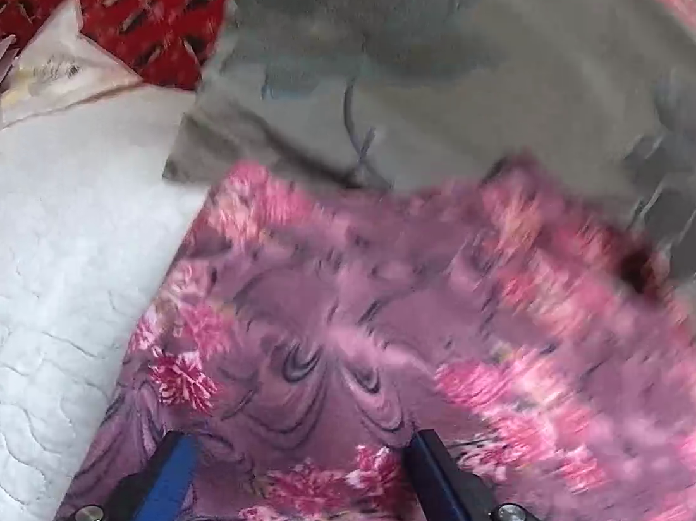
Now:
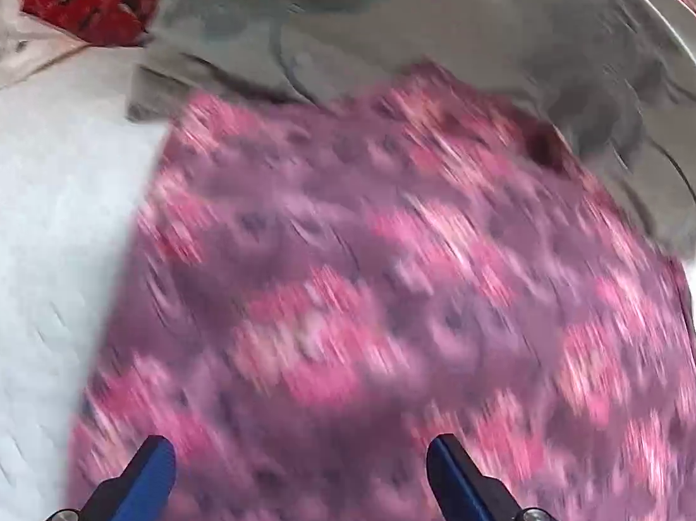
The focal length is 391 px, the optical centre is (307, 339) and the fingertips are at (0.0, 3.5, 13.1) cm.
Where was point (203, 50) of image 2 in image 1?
[260, 107]
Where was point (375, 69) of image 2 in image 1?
[463, 159]
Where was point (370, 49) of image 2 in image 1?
[459, 133]
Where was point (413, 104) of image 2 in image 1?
[505, 209]
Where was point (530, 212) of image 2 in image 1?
[622, 359]
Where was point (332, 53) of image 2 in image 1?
[413, 132]
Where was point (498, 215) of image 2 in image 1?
[590, 367]
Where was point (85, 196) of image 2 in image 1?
[91, 272]
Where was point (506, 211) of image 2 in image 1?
[598, 360]
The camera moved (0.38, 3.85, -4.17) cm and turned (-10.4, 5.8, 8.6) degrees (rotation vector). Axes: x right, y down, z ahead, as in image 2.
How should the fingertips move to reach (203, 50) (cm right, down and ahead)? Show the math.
Same point in image 1: (260, 107)
Lens distortion: too large to triangulate
Depth by eye ≈ 21.1 cm
Right of the camera ≈ -7.3 cm
Down from the camera ≈ -20.3 cm
Offset = (right, down, depth) − fingertips = (-7.3, -20.3, 21.1) − (0.0, 3.5, 13.1) = (-7.3, -23.8, 8.0) cm
Between the fingers? no
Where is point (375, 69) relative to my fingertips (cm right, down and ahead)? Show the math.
Same point in image 1: (463, 159)
Lens distortion: too large to triangulate
Depth by eye ≈ 22.3 cm
Right of the camera ≈ 4.7 cm
Down from the camera ≈ -19.0 cm
Offset = (right, down, depth) − fingertips = (4.7, -19.0, 22.3) − (0.0, 3.5, 13.1) = (4.7, -22.5, 9.2) cm
Between the fingers? no
